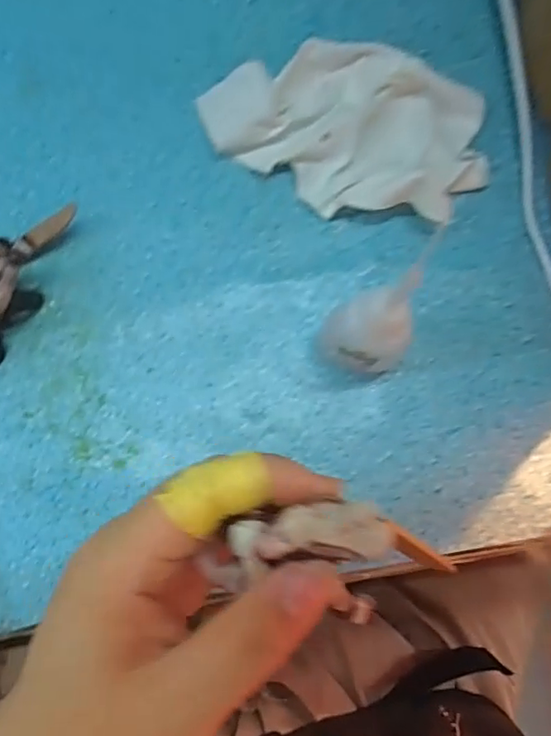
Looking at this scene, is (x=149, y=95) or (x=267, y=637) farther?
(x=149, y=95)

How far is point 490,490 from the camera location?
258 millimetres

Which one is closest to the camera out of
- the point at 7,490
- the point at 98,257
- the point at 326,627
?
the point at 7,490

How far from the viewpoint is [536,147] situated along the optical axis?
0.289m

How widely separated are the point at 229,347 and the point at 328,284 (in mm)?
54

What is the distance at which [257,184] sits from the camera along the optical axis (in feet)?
0.915

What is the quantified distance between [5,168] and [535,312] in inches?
10.10

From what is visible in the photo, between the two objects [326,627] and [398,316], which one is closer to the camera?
[398,316]

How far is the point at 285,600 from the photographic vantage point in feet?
0.478

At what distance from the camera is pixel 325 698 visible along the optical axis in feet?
1.073

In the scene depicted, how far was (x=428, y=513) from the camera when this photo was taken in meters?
0.256

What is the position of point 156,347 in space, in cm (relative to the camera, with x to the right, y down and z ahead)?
(-5.6, -0.9, 26.2)

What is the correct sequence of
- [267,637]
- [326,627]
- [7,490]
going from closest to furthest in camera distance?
1. [267,637]
2. [7,490]
3. [326,627]

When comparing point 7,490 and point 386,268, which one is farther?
point 386,268

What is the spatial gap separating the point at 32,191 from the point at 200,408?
5.20 inches

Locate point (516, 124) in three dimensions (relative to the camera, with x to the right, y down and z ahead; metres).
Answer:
(0.107, -0.107, 0.289)

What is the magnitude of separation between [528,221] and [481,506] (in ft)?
0.428

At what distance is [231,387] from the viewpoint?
0.855 ft

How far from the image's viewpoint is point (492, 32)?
0.299 metres

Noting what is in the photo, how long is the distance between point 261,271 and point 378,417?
0.285ft

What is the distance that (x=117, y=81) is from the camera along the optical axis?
0.930 feet

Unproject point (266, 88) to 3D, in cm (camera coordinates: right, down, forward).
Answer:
(-0.6, -12.0, 27.1)

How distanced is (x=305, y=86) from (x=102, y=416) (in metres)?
0.177
